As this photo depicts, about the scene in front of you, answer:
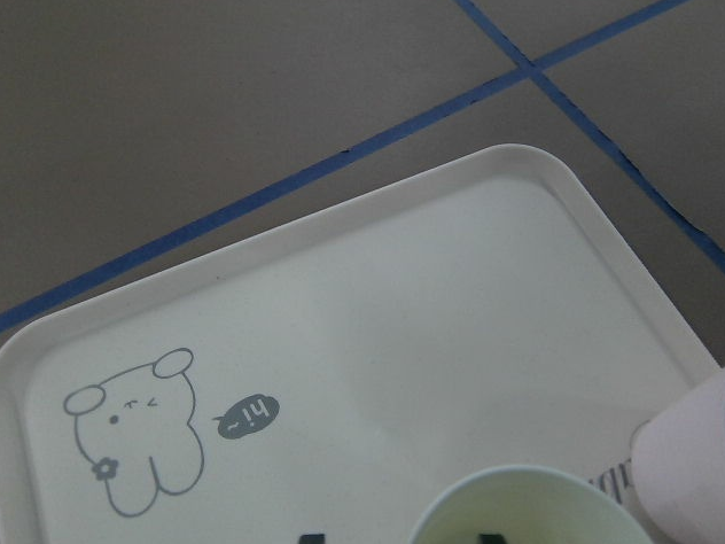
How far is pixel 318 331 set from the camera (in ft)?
0.851

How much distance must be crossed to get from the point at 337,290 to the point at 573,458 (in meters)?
0.132

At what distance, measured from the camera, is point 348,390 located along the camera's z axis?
0.810ft

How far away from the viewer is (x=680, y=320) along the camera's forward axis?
10.22 inches

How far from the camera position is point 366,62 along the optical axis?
341 mm

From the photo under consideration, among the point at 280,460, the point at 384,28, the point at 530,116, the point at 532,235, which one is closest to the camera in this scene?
the point at 280,460

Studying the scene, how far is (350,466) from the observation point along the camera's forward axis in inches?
9.14

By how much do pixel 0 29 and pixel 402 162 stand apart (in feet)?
0.927

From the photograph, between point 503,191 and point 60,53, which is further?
point 60,53

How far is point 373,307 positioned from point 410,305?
18 mm

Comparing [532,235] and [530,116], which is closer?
[532,235]

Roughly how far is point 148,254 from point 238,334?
0.068m

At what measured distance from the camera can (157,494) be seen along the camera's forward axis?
0.741ft

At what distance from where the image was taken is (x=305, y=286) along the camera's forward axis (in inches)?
10.62

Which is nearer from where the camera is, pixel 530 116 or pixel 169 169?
pixel 169 169

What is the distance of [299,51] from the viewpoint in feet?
1.132

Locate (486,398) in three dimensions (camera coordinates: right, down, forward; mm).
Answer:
(57, 59, 246)

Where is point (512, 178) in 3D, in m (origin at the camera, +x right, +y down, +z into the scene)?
(0.084, -0.053, 0.300)

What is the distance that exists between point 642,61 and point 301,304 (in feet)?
0.897

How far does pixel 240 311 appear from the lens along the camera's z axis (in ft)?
0.863

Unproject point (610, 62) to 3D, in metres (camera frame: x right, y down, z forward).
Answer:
(0.160, -0.135, 0.344)

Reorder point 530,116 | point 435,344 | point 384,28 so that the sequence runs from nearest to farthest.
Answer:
point 435,344 < point 530,116 < point 384,28

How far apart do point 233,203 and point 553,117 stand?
197 millimetres
